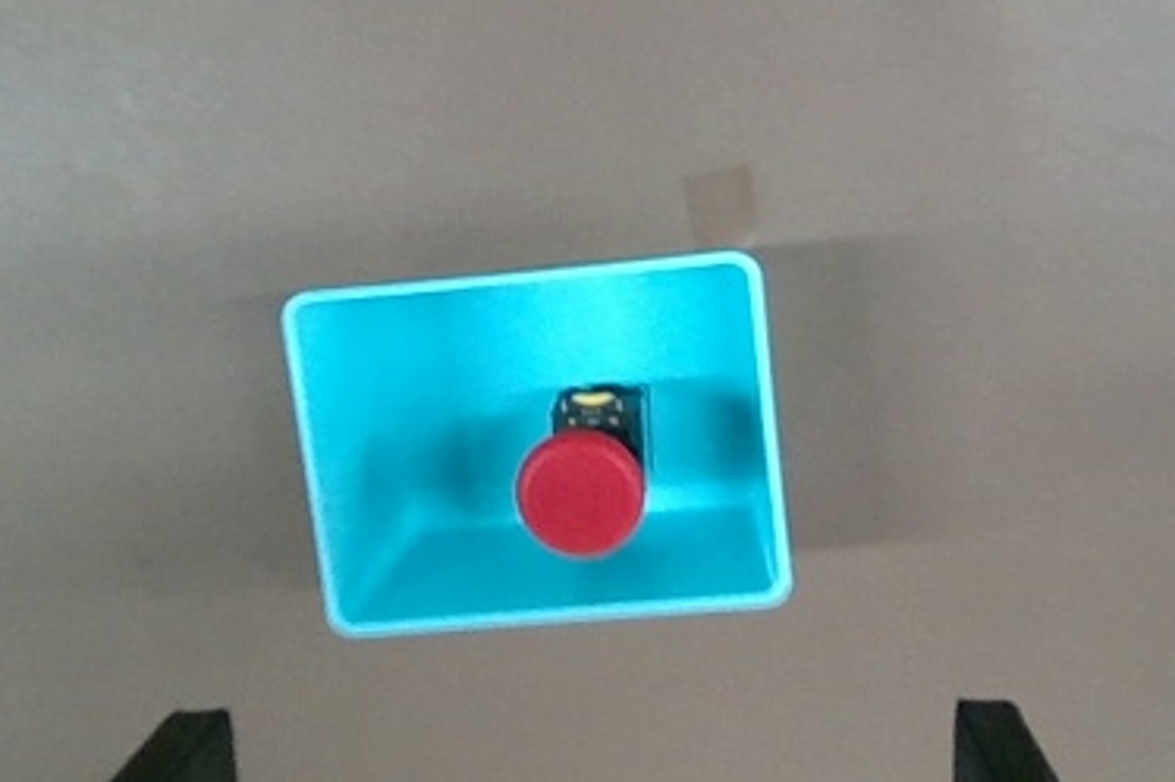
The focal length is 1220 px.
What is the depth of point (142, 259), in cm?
44.0
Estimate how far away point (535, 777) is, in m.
0.459
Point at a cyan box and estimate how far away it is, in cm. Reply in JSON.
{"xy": [369, 453], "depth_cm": 40.9}
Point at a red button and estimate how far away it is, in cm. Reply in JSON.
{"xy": [582, 494], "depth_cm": 36.2}
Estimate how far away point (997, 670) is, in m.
0.443
